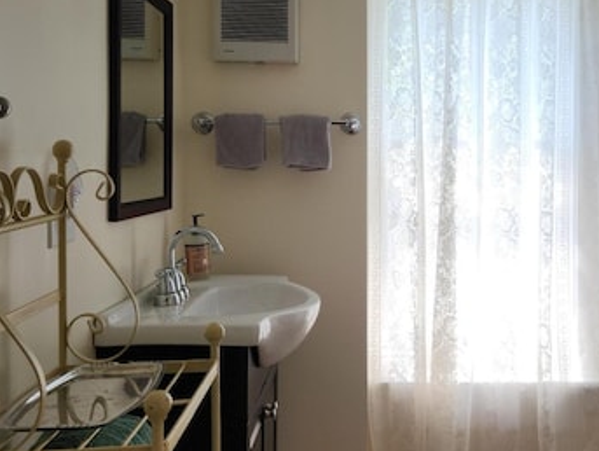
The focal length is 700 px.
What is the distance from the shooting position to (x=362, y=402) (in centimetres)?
250

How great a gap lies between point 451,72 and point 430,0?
269 millimetres

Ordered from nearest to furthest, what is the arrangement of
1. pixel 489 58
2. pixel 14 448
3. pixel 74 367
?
pixel 14 448 → pixel 74 367 → pixel 489 58

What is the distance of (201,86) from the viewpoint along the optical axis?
251cm

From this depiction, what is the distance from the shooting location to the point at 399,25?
2.46 meters

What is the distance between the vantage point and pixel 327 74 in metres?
2.45

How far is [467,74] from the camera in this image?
244 cm

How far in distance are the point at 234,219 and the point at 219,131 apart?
1.04 feet

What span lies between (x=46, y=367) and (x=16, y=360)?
12cm

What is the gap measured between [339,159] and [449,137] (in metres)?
0.39

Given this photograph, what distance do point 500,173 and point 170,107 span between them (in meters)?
1.15

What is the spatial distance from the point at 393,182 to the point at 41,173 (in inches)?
52.1

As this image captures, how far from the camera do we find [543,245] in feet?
8.00

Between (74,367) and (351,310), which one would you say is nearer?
(74,367)

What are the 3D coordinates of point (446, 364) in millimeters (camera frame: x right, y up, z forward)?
(519, -488, 2468)

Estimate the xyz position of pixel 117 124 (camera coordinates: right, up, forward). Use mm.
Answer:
(-461, 261, 1875)

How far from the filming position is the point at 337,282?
2491 mm

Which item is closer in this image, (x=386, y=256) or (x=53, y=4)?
(x=53, y=4)

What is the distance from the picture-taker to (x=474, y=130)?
8.03 ft

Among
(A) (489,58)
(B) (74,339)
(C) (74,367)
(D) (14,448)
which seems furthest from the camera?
(A) (489,58)

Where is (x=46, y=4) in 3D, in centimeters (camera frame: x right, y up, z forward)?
(-51, 45, 148)

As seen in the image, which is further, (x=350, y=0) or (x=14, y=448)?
(x=350, y=0)

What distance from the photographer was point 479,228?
2456mm
